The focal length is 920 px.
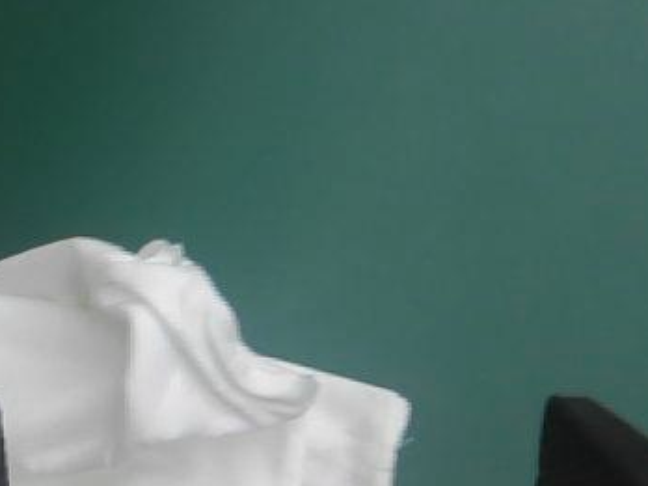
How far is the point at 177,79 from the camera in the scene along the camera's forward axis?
34.8 centimetres

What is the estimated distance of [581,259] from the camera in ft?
1.135

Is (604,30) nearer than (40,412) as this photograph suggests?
No

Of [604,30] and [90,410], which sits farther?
[604,30]

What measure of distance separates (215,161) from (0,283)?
0.088 meters

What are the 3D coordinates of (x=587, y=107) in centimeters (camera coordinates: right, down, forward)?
(10.2, -5.3, 36.9)

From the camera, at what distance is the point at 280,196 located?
33.7 centimetres

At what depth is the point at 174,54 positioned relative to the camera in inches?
13.83

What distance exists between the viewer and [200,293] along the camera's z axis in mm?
320

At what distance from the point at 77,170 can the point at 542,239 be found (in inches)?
6.80

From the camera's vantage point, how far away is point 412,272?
1.098 ft

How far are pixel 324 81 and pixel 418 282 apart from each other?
87 mm

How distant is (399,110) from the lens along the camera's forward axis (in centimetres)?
35.7

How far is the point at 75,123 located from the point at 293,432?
13.8 cm

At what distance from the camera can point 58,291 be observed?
0.313m

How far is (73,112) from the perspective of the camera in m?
0.337

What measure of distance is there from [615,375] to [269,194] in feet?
0.450

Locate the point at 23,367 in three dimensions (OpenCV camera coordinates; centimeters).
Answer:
(-10.0, 4.2, 30.3)

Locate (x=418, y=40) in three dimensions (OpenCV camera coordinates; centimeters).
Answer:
(3.7, -8.1, 36.9)

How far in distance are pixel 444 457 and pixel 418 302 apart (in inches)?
2.11
